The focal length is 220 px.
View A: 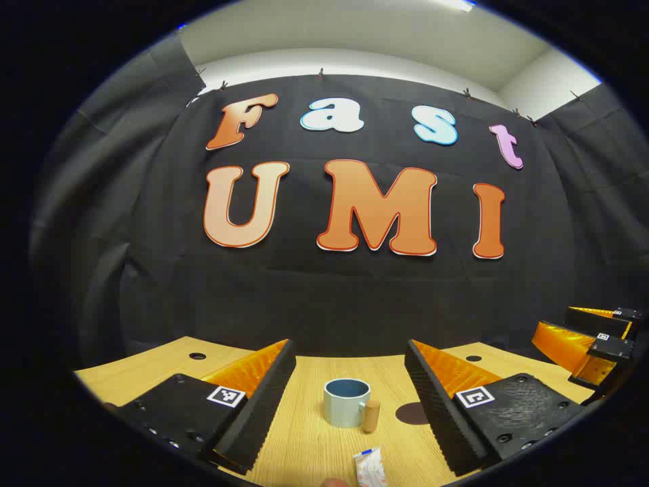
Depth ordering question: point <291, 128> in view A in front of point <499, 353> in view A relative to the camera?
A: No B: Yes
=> A
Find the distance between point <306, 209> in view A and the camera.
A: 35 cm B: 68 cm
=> B
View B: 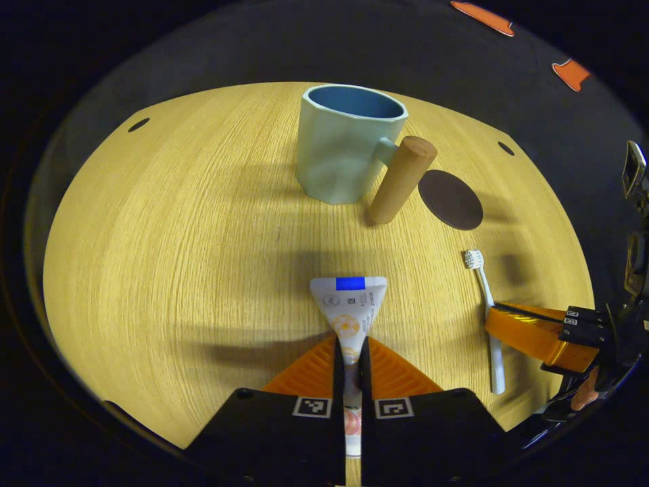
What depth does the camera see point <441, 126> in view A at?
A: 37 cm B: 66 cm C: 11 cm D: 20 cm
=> B
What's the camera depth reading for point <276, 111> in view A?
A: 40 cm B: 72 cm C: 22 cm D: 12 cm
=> B
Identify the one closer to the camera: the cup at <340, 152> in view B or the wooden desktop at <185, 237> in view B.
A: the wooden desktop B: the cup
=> B
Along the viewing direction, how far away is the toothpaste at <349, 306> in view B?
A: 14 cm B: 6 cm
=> A
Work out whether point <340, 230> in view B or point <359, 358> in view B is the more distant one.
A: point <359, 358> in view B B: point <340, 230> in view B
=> B
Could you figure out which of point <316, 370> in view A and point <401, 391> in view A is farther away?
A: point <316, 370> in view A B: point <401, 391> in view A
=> A
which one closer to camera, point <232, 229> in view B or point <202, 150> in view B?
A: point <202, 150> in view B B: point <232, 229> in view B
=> B
